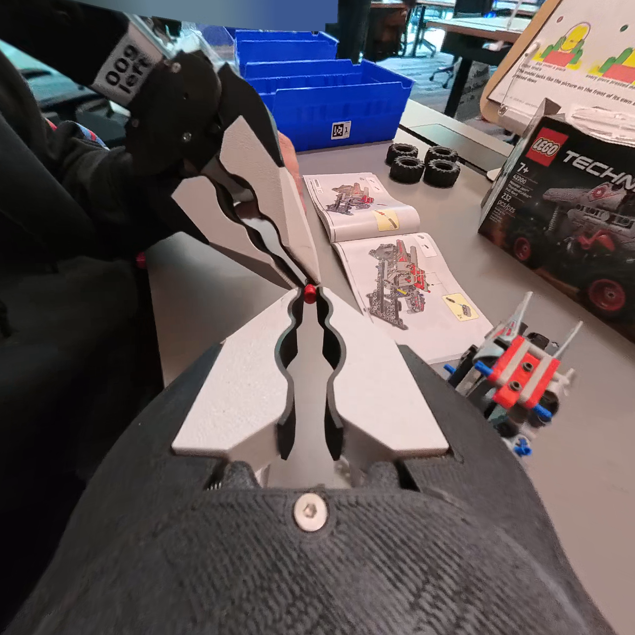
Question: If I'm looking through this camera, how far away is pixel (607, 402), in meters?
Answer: roughly 0.251 m

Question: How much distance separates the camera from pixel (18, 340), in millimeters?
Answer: roughly 178 mm

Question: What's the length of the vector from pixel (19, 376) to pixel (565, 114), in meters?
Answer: roughly 0.528 m

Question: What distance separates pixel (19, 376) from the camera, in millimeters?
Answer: roughly 168 mm

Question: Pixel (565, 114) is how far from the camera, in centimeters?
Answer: roughly 30.4 cm

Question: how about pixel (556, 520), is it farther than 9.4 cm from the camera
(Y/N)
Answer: Y

